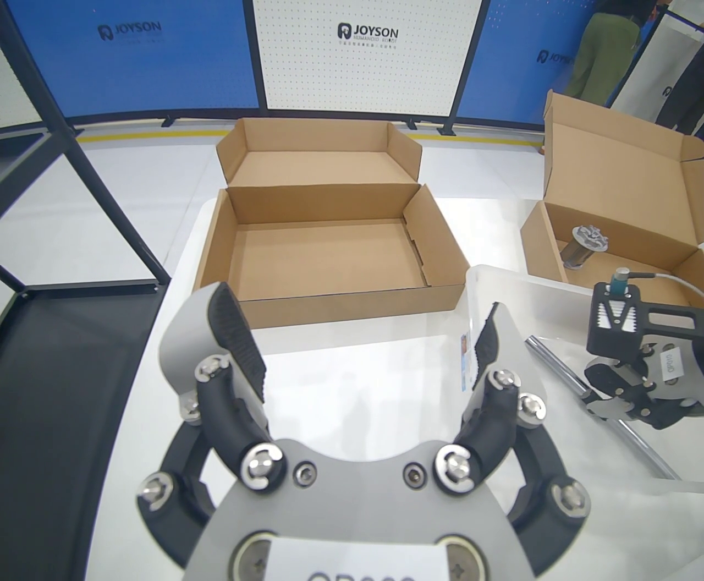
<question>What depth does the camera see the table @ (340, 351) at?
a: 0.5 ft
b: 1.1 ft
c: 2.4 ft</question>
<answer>b</answer>
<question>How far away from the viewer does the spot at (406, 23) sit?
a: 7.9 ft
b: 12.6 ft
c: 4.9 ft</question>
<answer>c</answer>
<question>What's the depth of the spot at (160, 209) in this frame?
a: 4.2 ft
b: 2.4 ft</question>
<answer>a</answer>
